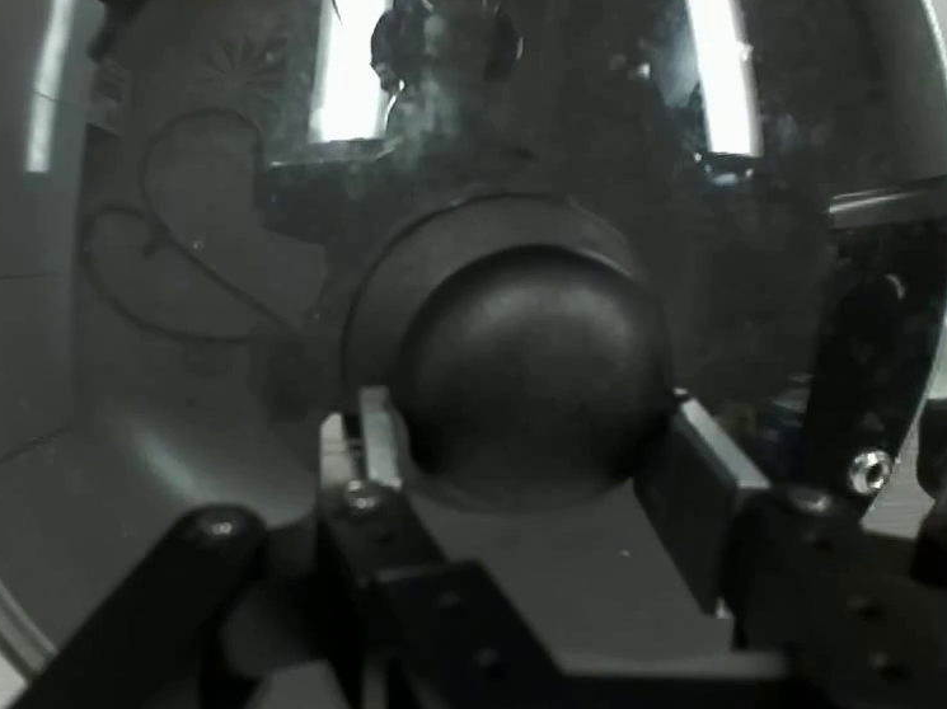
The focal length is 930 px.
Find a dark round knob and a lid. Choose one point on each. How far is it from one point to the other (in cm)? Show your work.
Dark round knob: pixel (531, 374), depth ≈ 15.5 cm
Lid: pixel (312, 85), depth ≈ 18.8 cm
Difference in the image plane ≈ 6.9 cm
Depth difference = 18.8 − 15.5 = 3.3 cm
Straight-line distance = √(difference in the image plane² + depth difference²) = √(6.9² + 3.3²) = 7.6 cm
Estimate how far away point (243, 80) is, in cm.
18.8
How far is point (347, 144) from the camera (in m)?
0.190
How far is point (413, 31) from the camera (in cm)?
18.7
